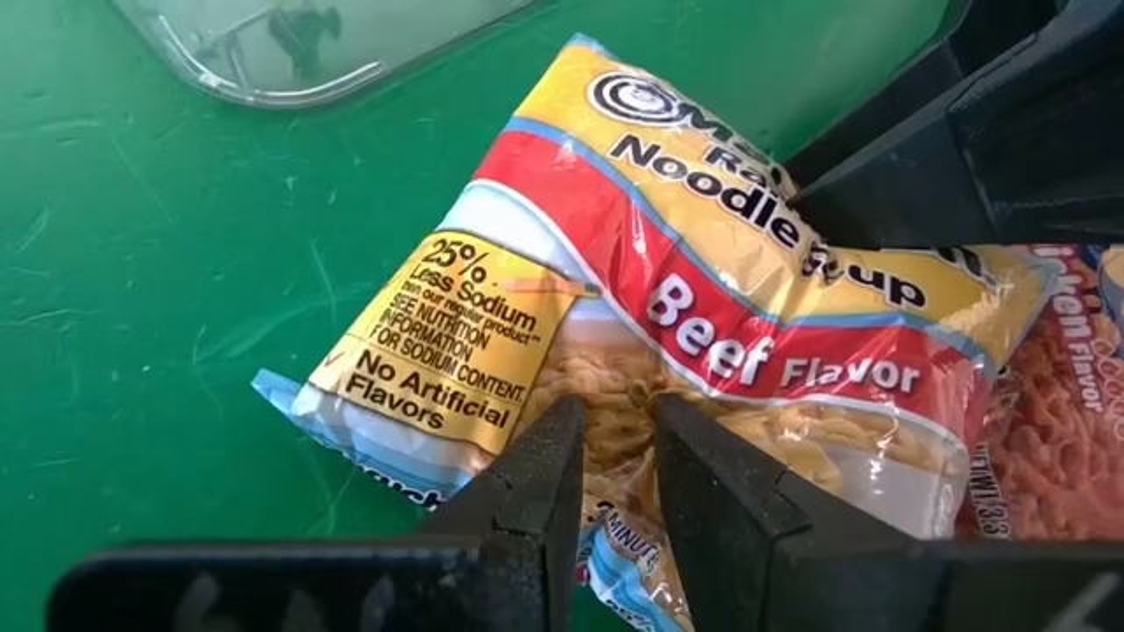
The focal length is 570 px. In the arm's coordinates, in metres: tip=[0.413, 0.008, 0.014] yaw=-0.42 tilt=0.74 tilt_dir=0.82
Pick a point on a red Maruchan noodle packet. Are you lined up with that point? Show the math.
Red Maruchan noodle packet: at (1047, 457)
Where the gripper would land if lowered vertically: (619, 420)
Offset right in the picture ≈ 0.101 m
Offset up in the picture ≈ -0.005 m
Picture right, in the arm's axes = (cos(yaw), sin(yaw)) = (cos(-0.42), sin(-0.42)) = (0.913, -0.408)
Picture up, in the arm's axes = (-sin(yaw), cos(yaw)) = (0.408, 0.913)
Move = offset right × picture right + offset up × picture up = 0.101 × (0.913, -0.408) + (-0.005) × (0.408, 0.913) = (0.090, -0.046) m
Target = tip + move = (0.413, 0.008) + (0.090, -0.046) = (0.503, -0.038) m
Length of the move = √(0.090² + (-0.046)²) = 0.101 m
Lined up (within 0.02 m)? 0.101 ≥ 0.02, so no
